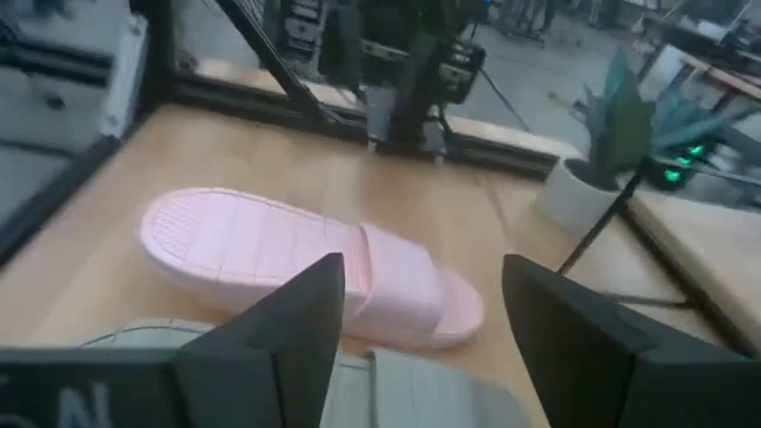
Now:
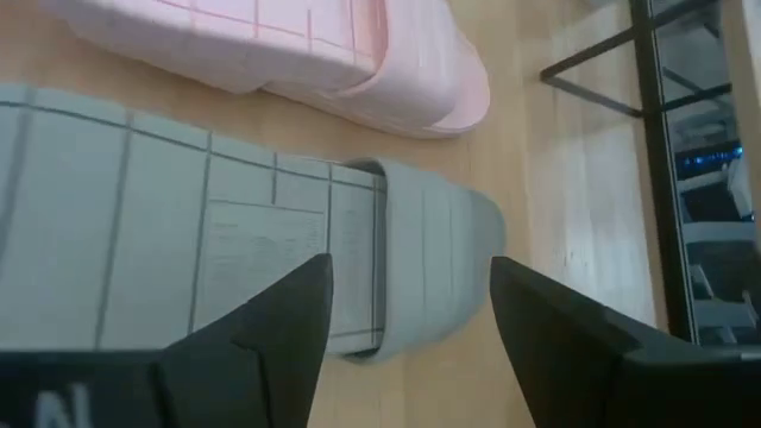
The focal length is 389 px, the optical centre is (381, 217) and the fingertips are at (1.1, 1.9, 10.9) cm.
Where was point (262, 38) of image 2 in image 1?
[257, 282]
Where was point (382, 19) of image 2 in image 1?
[368, 262]
